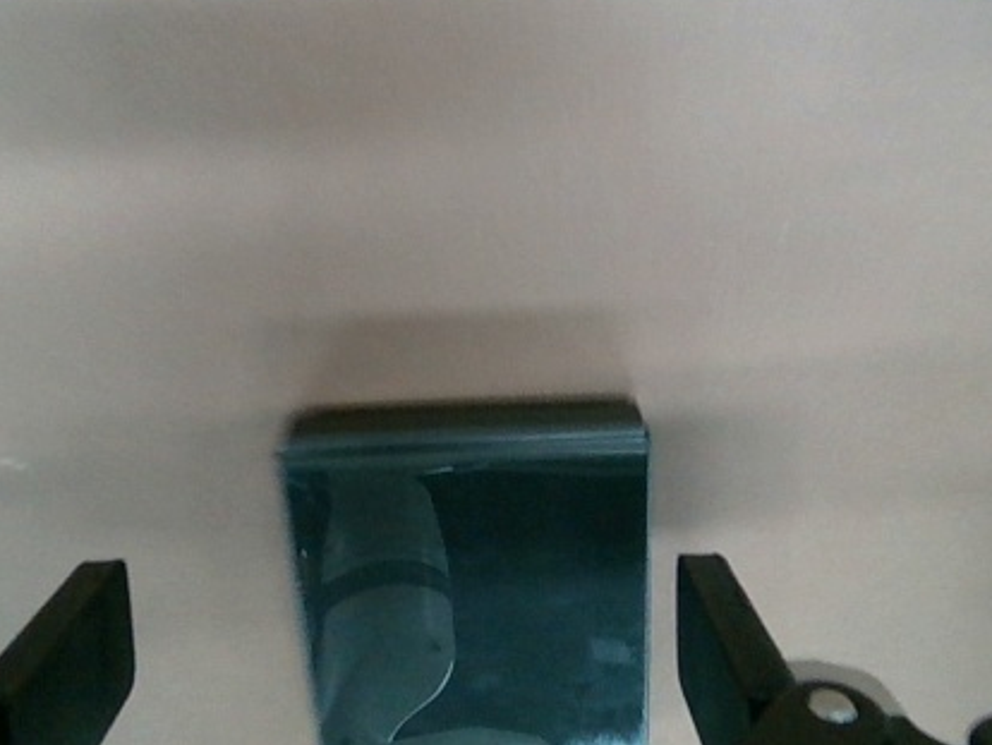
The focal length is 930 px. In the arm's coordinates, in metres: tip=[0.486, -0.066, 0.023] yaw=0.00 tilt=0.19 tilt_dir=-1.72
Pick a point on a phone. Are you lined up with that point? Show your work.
Phone: pixel (468, 585)
Where the gripper would land: (412, 508)
Gap right in the image ~ 0.011 m
Gap up in the image ~ -0.018 m
Image right, in the arm's axes = (cos(yaw), sin(yaw)) = (cos(0.00), sin(0.00)) = (1.000, 0.000)
Image up, in the arm's axes = (-sin(yaw), cos(yaw)) = (0.000, 1.000)
Move = gap right * image right + gap up * image up = 0.011 * (1.000, 0.000) + (-0.018) * (0.000, 1.000) = (0.011, -0.018) m
Goal = tip + move = (0.486, -0.066) + (0.011, -0.018) = (0.497, -0.084) m
Distance to move = sqrt(0.011**2 + (-0.018)**2) = 0.021 m
Lined up (within 0.02 m)? 0.021 >= 0.02, so no
